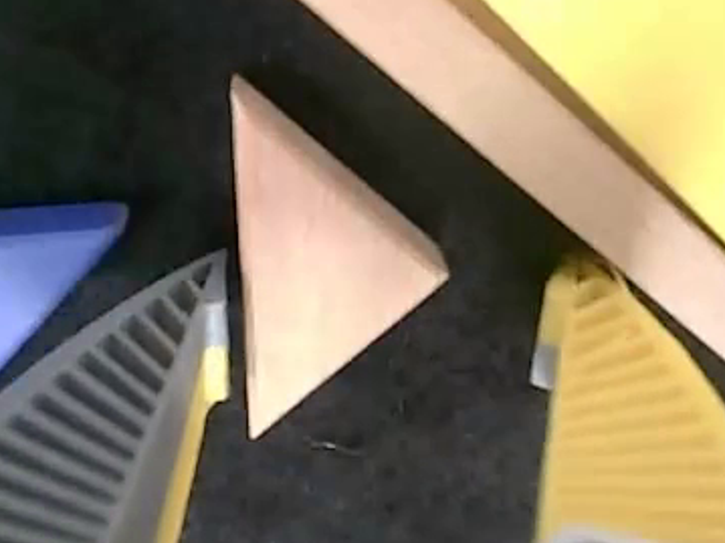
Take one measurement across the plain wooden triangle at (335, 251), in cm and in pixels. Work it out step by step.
True size ≈ 2.4 cm
Edge pixels: (239, 257), (436, 246)
Size in the image = √((436 − 239)² + (257 − 246)²) = 197 px
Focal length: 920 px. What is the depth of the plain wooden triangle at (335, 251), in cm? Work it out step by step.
Depth = focal length × true size ÷ size in the image = 920 × 2.4 ÷ 197 = 11.2 cm
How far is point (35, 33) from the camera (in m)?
0.10
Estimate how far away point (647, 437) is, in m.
0.09
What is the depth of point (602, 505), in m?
0.08
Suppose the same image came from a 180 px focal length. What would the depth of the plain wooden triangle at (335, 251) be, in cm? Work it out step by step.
Depth = focal length × true size ÷ size in the image = 180 × 2.4 ÷ 197 = 2.2 cm
